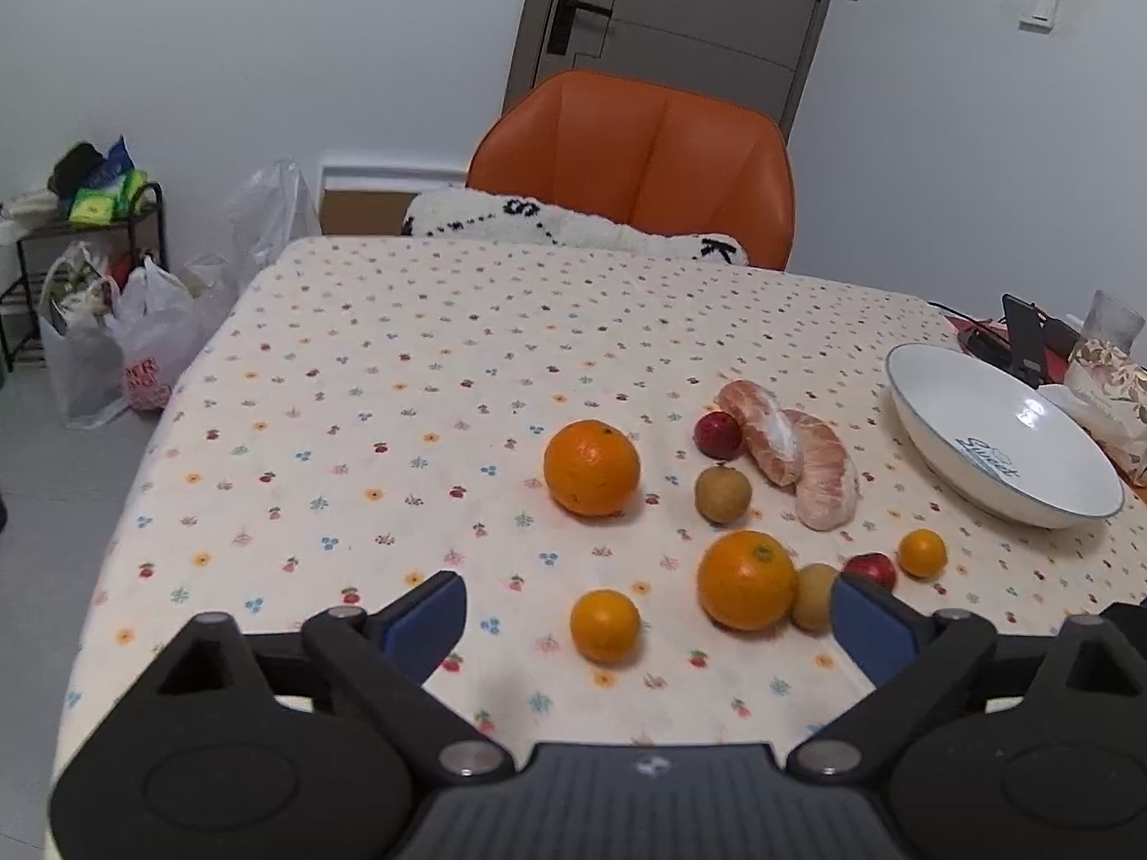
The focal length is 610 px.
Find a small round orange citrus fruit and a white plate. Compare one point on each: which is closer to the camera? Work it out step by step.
Small round orange citrus fruit: pixel (590, 461), depth ≈ 25.0 cm
White plate: pixel (983, 428), depth ≈ 43.0 cm
Depths: 25.0 < 43.0
Closer: small round orange citrus fruit
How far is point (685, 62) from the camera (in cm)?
154.0
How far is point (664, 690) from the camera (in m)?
0.202
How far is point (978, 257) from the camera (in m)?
1.141
